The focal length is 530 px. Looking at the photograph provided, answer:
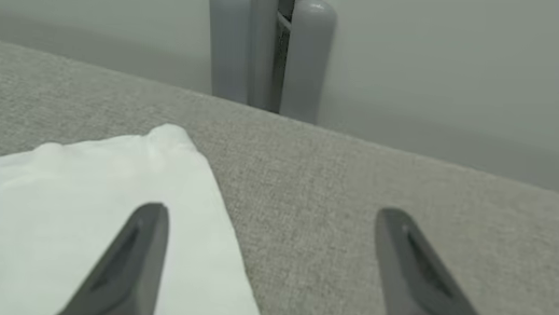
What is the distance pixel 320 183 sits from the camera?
21.5cm

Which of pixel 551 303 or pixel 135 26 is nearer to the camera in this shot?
pixel 551 303

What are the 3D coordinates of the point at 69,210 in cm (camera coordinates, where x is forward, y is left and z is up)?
(18.9, 7.6, -1.9)

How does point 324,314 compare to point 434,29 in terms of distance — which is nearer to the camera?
point 324,314

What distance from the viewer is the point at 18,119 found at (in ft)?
0.74

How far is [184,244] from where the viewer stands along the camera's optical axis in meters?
0.18

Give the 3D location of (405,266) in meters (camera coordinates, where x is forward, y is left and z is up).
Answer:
(0.089, -0.022, -0.019)

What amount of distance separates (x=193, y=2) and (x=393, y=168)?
1.102ft

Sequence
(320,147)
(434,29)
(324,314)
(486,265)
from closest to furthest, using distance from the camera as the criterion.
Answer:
1. (324,314)
2. (486,265)
3. (320,147)
4. (434,29)

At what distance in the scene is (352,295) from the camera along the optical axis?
0.18m

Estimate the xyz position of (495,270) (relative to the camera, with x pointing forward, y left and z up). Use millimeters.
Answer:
(192, -80, -41)

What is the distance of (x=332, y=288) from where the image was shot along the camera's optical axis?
0.18 metres

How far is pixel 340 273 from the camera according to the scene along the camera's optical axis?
0.18 meters

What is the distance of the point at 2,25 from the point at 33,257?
485 millimetres

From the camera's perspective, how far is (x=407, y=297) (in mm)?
84

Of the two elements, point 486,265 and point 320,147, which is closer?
point 486,265

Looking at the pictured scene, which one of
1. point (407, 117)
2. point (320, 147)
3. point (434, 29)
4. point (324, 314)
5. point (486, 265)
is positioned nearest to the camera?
point (324, 314)

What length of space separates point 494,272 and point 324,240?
0.208ft

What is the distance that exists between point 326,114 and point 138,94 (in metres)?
0.33

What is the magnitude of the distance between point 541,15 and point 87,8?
0.41 meters

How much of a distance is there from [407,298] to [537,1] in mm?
393

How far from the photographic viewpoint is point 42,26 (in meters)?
0.56

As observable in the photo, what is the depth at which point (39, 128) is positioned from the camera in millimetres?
221
